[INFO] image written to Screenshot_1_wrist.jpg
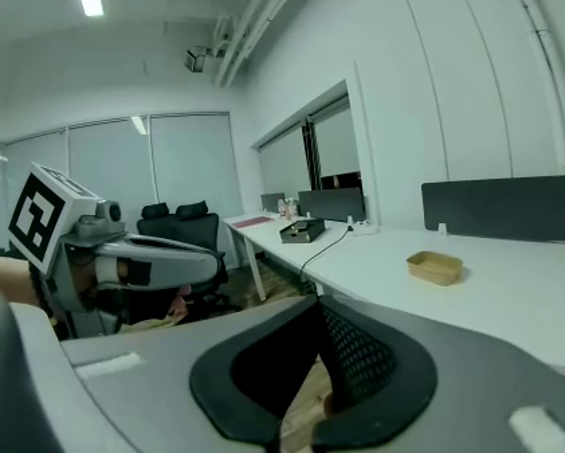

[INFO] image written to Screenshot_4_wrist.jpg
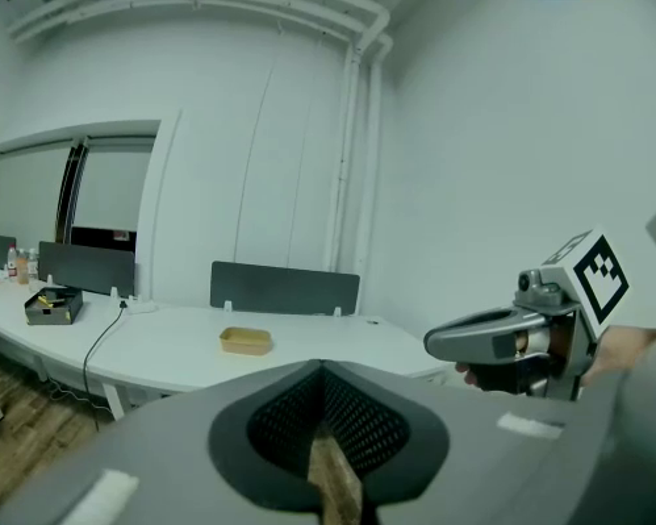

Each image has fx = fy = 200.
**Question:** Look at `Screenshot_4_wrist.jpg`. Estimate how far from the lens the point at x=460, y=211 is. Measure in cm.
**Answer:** The depth of the point at x=460, y=211 is 84 cm.

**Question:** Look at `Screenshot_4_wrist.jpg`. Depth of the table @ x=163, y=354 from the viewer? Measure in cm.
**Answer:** From where the picture was taken, the table @ x=163, y=354 is about 46 cm away.

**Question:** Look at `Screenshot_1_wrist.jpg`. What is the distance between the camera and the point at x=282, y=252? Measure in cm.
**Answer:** Looking through the camera, the point at x=282, y=252 is about 110 cm away.

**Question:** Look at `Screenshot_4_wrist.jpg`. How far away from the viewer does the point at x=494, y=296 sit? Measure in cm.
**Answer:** In camera coordinates, the point at x=494, y=296 has a depth of 66 cm.

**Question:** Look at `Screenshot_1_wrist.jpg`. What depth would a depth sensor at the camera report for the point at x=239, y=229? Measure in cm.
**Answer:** The camera sees the point at x=239, y=229 at a depth of 198 cm.

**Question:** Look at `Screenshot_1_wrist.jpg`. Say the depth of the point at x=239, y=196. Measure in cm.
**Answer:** The distance from the camera to the point at x=239, y=196 is 309 cm.

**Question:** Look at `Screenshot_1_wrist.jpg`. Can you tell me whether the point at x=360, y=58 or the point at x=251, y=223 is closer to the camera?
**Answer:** Comparing how far the point at x=360, y=58 and the point at x=251, y=223 are from the camera, the nearer is the point at x=360, y=58.

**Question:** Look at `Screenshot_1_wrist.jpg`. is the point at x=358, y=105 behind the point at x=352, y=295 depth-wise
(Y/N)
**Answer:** Y.

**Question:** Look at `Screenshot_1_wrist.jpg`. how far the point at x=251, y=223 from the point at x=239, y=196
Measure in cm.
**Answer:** The point at x=251, y=223 and the point at x=239, y=196 sit about 108 cm from each other.

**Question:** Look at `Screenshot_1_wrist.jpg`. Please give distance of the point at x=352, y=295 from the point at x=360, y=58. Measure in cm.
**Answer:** A straight line from the point at x=352, y=295 to the point at x=360, y=58 would be 139 cm long.

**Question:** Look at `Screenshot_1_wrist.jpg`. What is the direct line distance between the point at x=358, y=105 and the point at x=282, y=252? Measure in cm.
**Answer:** A string stretched from the point at x=358, y=105 to the point at x=282, y=252 would measure 104 cm.

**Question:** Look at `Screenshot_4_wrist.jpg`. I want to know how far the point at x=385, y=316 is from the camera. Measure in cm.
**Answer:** The camera sees the point at x=385, y=316 at a depth of 120 cm.

